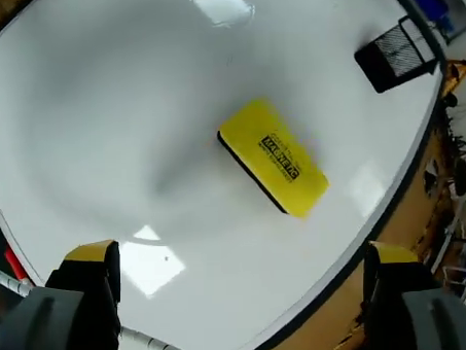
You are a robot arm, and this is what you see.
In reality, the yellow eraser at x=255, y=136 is five centimetres wide.
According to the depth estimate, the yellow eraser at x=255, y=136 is eighteen centimetres from the camera.
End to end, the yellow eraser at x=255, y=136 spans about eleven centimetres.
